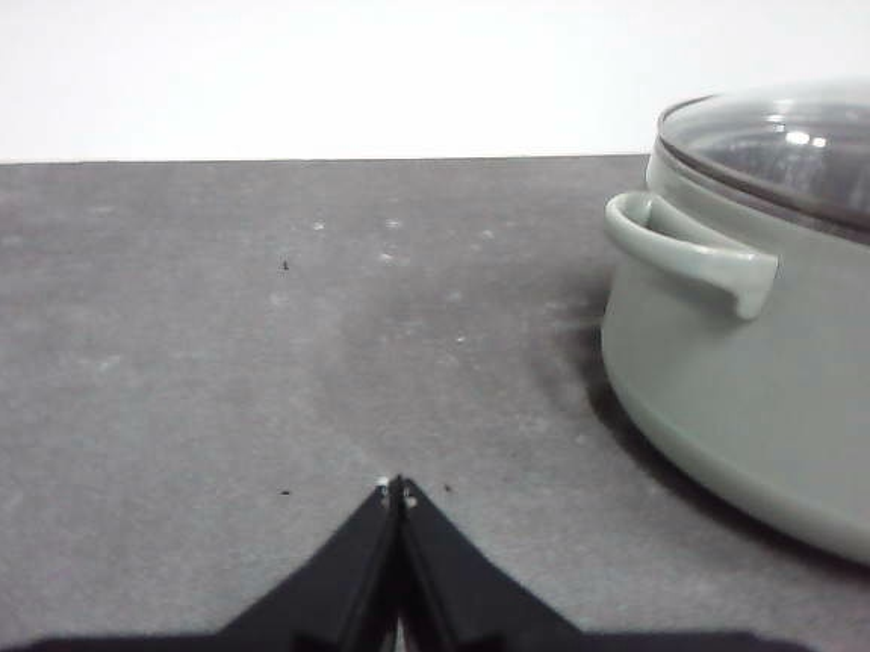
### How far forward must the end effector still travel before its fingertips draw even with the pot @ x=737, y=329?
That'd be 5.0 inches.

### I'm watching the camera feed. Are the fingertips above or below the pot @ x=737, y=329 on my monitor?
The fingertips appear below the pot @ x=737, y=329 in the picture.

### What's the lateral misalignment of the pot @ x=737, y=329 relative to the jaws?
4.9 inches to the right to line up with the pot @ x=737, y=329.

